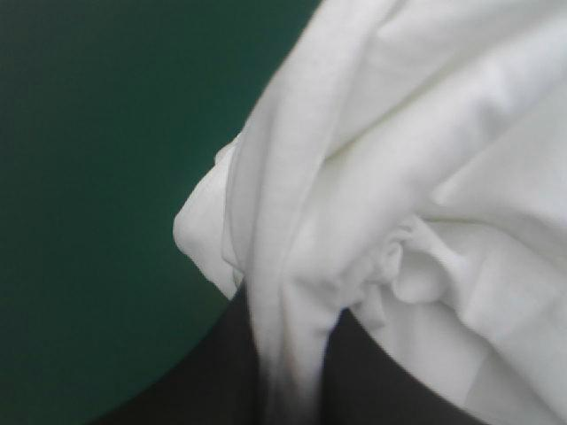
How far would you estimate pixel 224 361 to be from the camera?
0.253 ft

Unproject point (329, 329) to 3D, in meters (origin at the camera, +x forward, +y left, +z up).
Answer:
(0.089, -0.009, -0.028)

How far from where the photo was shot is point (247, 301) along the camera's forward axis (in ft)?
0.33

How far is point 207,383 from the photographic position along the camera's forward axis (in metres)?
0.07

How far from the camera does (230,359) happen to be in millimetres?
78

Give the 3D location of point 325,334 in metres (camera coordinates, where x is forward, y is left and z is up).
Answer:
(0.087, -0.009, -0.028)

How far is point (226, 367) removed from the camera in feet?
0.25

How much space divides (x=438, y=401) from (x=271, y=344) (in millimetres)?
37

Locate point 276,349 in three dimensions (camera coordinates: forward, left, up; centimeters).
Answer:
(9.3, 0.1, -3.3)

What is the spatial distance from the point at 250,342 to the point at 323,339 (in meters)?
0.01

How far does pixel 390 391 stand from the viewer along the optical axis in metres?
0.07

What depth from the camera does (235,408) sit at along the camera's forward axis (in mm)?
63

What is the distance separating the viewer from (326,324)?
0.298ft

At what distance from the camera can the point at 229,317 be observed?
0.308ft
